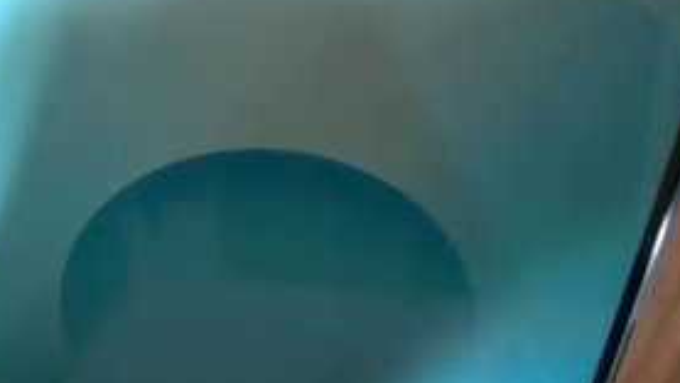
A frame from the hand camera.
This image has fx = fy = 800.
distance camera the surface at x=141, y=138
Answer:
7.0 cm.
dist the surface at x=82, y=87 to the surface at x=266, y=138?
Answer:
1.7 cm.
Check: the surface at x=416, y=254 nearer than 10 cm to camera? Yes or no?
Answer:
Yes.
